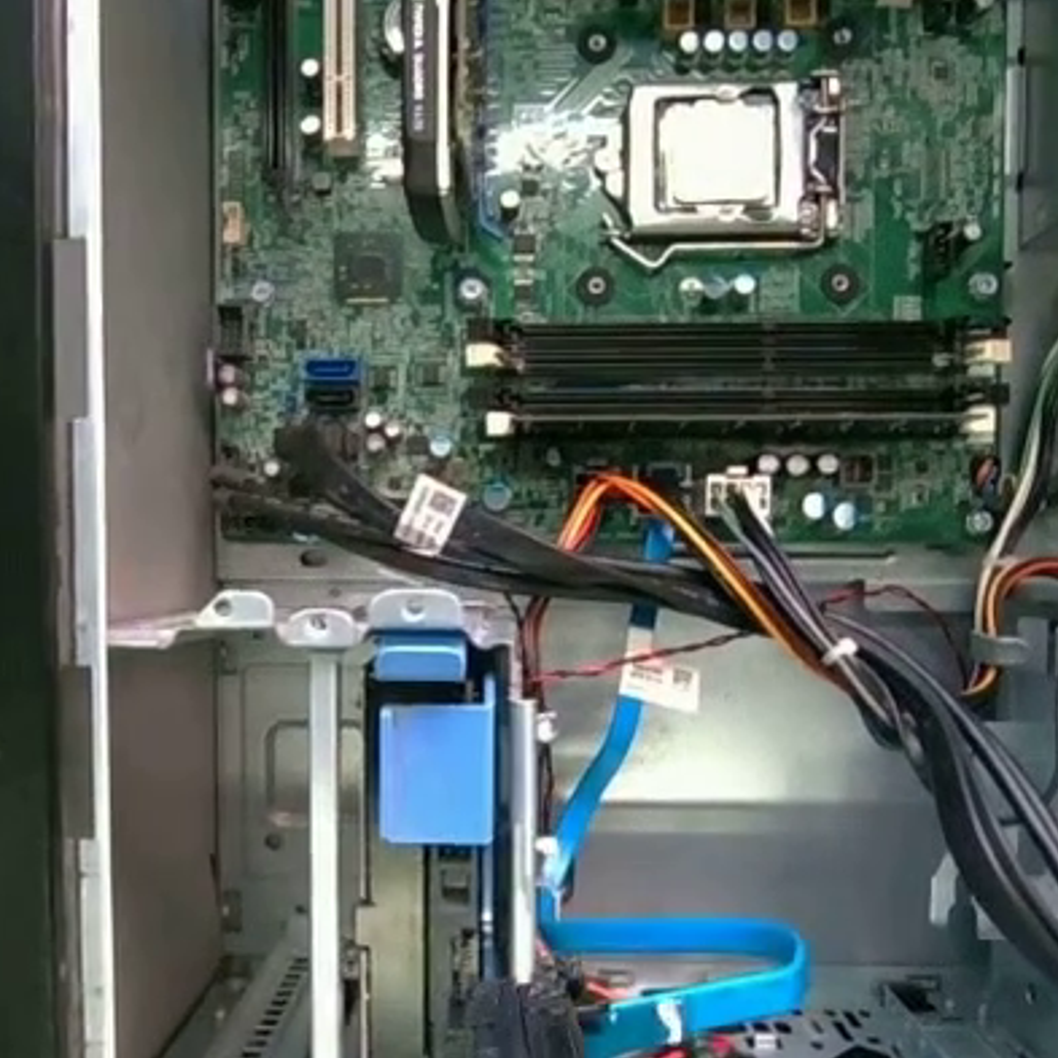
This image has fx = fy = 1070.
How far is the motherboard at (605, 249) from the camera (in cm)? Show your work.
True size ≈ 24.4 cm
Opposite edges: (219, 249), (1008, 249)
Apparent size = 1008 − 219 = 789 px
Depth = focal length × true size ÷ apparent size = 1070 × 24.4 ÷ 789 = 33.1 cm
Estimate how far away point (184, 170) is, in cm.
31.5
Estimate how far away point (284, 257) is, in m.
0.335
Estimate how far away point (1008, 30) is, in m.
0.327
